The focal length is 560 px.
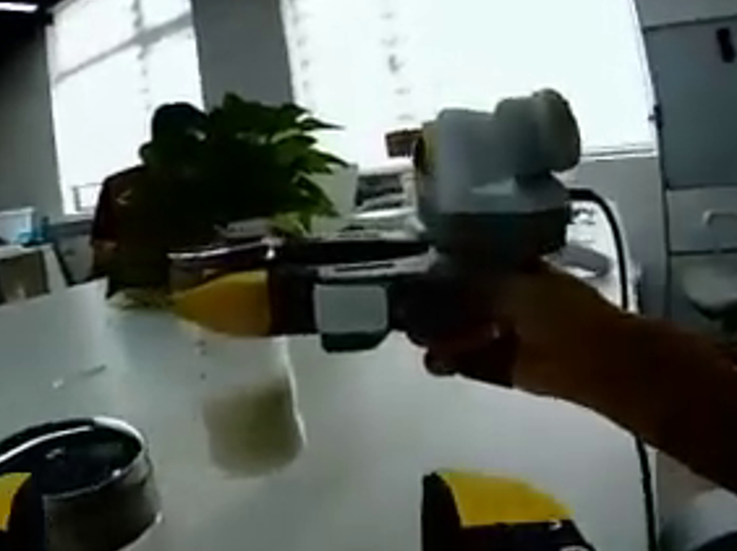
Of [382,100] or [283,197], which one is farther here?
[382,100]

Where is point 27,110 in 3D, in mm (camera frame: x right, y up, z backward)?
(-2848, 1406, -3868)

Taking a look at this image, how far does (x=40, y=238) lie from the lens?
306.3cm

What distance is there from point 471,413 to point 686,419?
0.745ft

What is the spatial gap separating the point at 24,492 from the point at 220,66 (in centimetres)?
314.1

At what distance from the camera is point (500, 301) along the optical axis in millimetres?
240

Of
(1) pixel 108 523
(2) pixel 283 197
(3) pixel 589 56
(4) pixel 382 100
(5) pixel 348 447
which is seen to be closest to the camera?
(1) pixel 108 523

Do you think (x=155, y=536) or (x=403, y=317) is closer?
(x=155, y=536)

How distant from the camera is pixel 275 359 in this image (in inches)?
10.62

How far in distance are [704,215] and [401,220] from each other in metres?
1.441

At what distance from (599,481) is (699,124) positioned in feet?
6.029

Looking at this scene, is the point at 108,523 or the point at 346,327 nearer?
the point at 108,523

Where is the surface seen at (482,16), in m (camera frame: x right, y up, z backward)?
(0.566, 1.141, -2.276)

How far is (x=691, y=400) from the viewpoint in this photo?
0.691 feet

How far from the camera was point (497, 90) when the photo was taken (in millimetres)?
2335

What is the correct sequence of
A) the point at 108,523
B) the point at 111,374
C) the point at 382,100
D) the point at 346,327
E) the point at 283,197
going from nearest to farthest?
the point at 108,523
the point at 346,327
the point at 111,374
the point at 283,197
the point at 382,100

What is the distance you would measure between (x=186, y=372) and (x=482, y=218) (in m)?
0.442

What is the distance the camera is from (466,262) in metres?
0.242

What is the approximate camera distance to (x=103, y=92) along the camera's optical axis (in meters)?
3.458

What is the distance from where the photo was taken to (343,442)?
1.302 feet

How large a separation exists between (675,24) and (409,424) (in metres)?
1.900

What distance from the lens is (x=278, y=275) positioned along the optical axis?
0.236 meters

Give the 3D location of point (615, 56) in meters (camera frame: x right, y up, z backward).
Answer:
(1.102, 0.885, -2.057)
